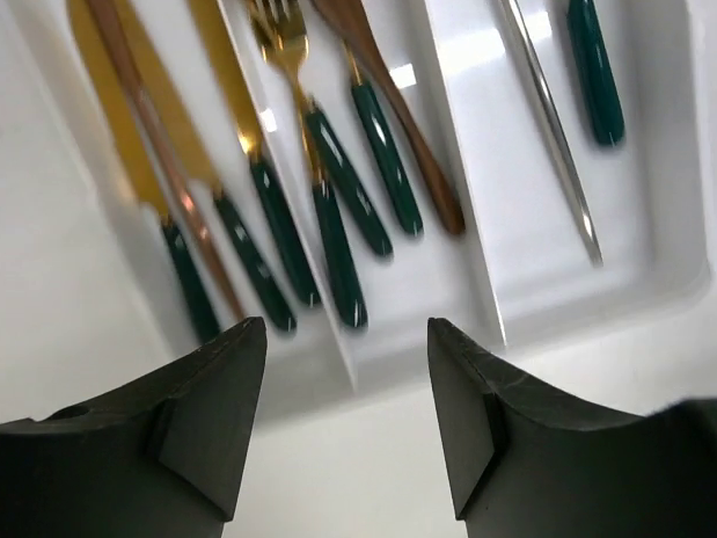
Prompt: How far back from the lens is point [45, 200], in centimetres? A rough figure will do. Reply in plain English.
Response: Relative to the camera, point [45, 200] sits at a depth of 24 centimetres.

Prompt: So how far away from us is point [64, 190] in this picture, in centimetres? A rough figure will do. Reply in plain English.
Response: Point [64, 190] has a depth from the camera of 24 centimetres.

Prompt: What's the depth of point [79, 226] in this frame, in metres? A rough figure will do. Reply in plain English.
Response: Looking through the camera, point [79, 226] is about 0.24 metres away.

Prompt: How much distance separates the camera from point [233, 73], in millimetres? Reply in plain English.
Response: The range from the camera to point [233, 73] is 213 millimetres.

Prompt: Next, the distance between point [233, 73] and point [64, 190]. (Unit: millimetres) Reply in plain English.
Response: The distance from point [233, 73] to point [64, 190] is 110 millimetres.

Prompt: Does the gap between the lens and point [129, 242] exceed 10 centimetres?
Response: Yes

